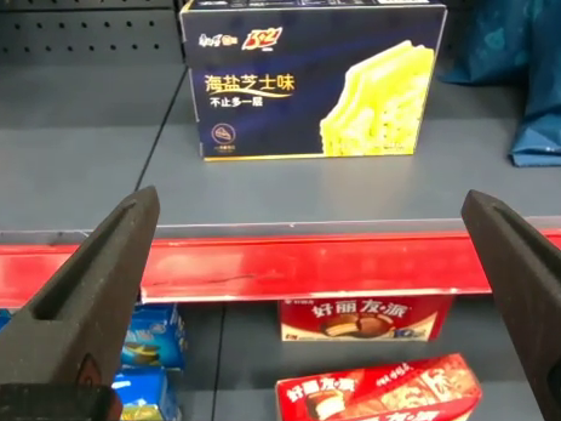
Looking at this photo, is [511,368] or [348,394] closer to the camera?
[348,394]

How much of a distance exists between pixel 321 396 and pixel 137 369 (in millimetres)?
226

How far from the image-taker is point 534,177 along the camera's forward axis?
28.3 centimetres

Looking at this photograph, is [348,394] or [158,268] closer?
[158,268]

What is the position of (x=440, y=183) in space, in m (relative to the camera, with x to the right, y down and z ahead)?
(0.114, -0.019, 0.279)

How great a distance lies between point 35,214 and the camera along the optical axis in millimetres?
262

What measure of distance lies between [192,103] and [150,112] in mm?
40

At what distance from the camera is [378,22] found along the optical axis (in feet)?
0.813

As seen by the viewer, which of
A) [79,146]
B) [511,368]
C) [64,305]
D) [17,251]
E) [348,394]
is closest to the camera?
[64,305]

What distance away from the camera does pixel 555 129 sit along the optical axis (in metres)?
0.288

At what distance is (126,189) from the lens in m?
0.284

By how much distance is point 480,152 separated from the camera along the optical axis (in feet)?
1.021

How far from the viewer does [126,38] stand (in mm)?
469

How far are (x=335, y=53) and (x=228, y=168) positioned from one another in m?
0.111

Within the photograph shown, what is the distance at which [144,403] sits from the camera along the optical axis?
1.499ft

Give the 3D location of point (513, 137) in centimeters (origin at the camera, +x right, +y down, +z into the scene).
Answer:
(19.5, -6.1, 32.6)

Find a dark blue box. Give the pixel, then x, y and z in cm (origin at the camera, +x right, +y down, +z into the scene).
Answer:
(312, 80), at (2.2, -8.8, 27.0)

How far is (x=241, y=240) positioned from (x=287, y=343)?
17.63 inches
